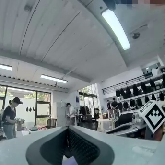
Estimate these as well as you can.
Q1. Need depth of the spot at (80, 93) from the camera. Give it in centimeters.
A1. about 559.7 centimeters

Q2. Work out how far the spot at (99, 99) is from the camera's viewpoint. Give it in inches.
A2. about 232.2 inches

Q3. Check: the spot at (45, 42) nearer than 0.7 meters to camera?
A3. no

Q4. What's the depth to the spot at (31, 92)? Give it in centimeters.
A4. about 344.1 centimeters

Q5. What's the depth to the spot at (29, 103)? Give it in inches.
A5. about 125.3 inches

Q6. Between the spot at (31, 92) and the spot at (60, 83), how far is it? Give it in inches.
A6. about 71.0 inches

